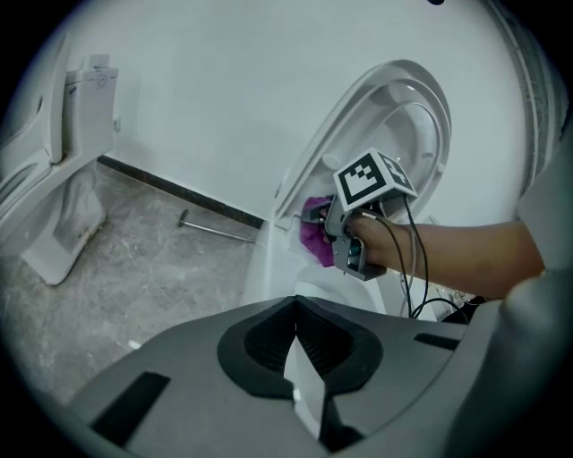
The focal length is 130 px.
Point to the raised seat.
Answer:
(406,133)

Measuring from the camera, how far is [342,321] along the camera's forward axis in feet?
0.22

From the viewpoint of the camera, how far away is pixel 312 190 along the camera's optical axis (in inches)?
11.86

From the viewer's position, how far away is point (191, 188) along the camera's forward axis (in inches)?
28.38

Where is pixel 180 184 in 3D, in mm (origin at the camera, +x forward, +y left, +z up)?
(700, 708, 279)

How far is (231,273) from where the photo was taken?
643 mm

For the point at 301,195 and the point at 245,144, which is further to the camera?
the point at 245,144

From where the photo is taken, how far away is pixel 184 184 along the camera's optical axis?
0.70m

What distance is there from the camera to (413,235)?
0.457 feet

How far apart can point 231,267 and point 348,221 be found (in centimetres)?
66.3

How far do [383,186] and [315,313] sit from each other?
139mm

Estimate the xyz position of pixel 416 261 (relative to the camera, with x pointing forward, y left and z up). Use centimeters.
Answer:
(13.5, -15.9, -4.2)

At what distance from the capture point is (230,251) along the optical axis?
71.9 cm

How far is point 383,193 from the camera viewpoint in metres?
0.13

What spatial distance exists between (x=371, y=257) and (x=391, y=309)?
65.4 cm

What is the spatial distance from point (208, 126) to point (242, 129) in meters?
0.18

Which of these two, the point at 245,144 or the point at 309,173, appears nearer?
the point at 309,173

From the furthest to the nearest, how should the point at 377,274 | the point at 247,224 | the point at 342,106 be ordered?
the point at 247,224 > the point at 342,106 > the point at 377,274
